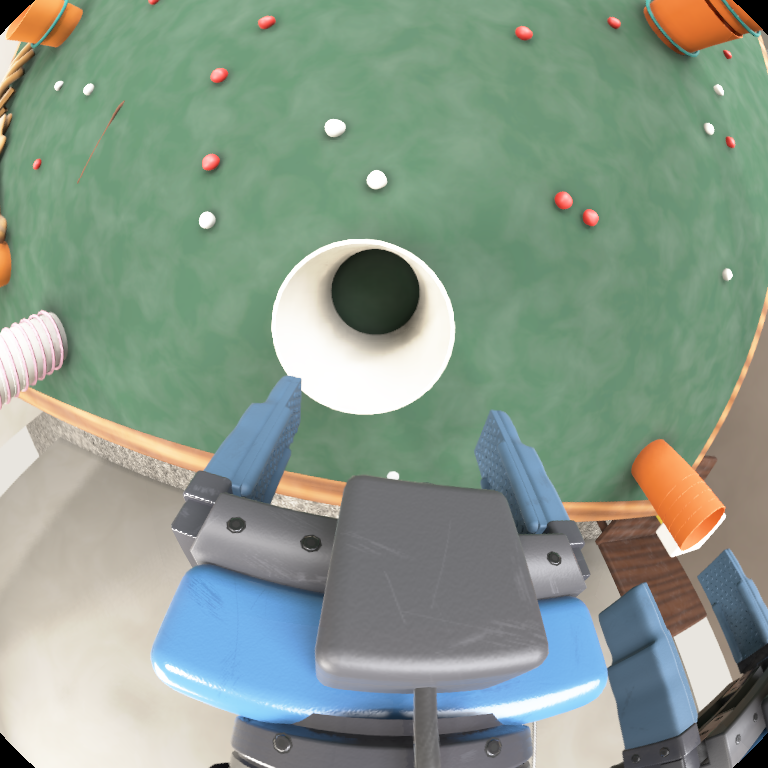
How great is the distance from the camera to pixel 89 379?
346mm

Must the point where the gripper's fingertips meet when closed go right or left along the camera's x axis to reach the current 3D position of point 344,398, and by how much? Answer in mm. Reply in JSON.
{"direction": "left", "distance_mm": 31}

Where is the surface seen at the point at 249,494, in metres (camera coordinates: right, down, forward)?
(-0.041, 0.034, 0.085)

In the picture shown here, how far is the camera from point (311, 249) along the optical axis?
0.27m

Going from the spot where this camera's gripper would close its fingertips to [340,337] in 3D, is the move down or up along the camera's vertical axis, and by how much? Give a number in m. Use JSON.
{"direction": "up", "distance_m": 0.058}

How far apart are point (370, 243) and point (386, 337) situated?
0.15 meters

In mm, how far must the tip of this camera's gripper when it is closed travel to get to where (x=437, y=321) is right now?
82

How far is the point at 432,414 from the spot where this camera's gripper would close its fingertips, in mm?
197

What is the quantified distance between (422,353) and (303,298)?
0.09m

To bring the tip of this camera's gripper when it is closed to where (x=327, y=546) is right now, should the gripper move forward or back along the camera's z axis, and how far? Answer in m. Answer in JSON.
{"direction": "back", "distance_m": 0.096}

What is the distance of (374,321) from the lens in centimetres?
30.2

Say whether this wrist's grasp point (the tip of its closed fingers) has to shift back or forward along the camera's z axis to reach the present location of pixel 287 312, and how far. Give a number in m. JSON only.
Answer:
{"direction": "forward", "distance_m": 0.028}

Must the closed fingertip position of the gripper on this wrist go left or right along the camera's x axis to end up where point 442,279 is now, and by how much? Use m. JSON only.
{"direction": "right", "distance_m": 0.050}

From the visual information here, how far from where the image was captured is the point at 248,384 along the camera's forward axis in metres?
0.34

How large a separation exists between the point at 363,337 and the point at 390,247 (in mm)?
153

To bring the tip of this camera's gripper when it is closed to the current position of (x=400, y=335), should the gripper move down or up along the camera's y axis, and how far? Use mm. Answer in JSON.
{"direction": "up", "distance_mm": 62}

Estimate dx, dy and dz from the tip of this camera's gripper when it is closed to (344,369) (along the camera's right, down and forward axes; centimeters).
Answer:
(-3.5, -2.8, 7.7)

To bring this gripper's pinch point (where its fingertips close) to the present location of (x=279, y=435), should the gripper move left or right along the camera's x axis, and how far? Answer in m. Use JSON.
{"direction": "left", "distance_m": 0.044}

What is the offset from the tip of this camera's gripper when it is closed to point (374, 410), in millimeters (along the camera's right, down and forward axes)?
(-11, 0, 36)

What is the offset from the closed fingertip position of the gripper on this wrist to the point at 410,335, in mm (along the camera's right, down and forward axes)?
(18, -59, 110)
